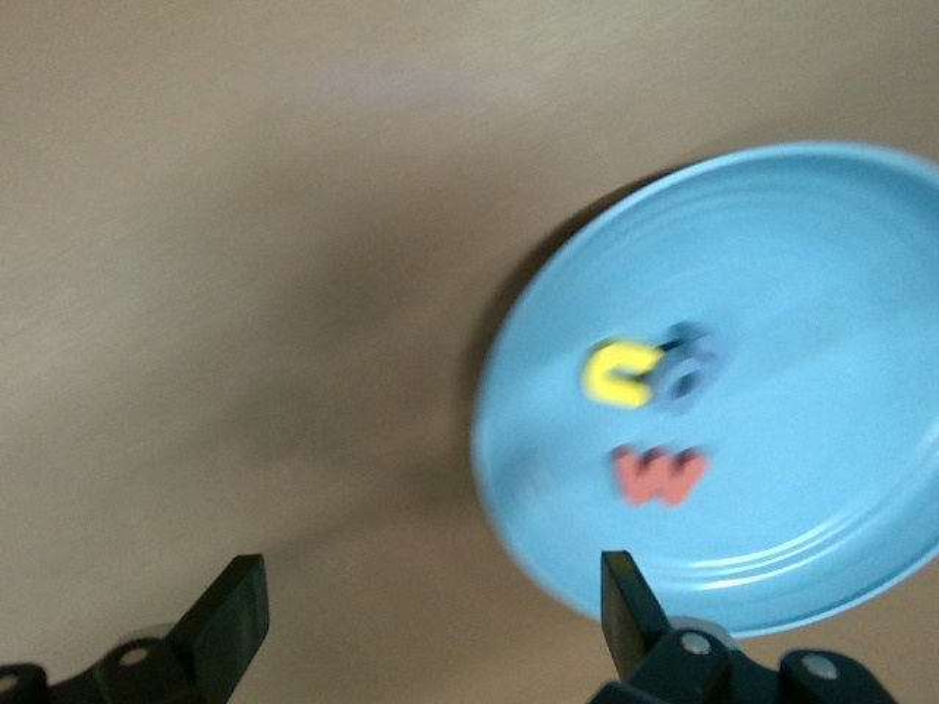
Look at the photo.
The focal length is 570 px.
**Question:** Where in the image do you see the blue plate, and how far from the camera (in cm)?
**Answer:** column 820, row 236, 19.4 cm

